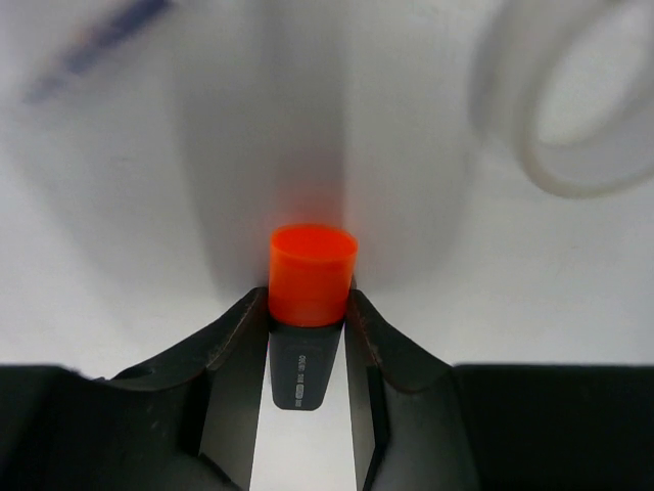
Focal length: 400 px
Is the orange cap at column 312, row 271 at less than 0.2 metres from the camera?
A. No
B. Yes
B.
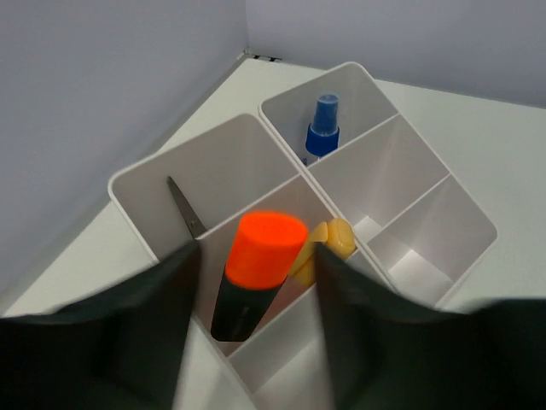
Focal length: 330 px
Is the surface at column 451, row 349 at less than 0.024 metres from the camera?
A. Yes
B. No
B.
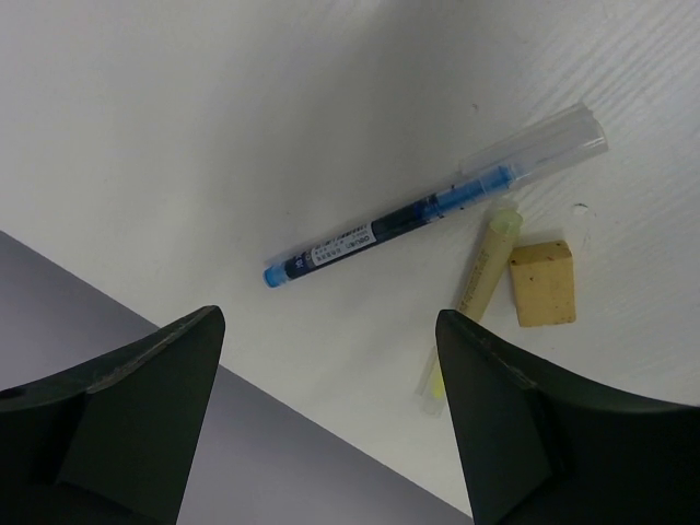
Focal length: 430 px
Is the blue pen at column 387, row 224 at less than 0.3 metres from the camera?
A. No
B. Yes
B.
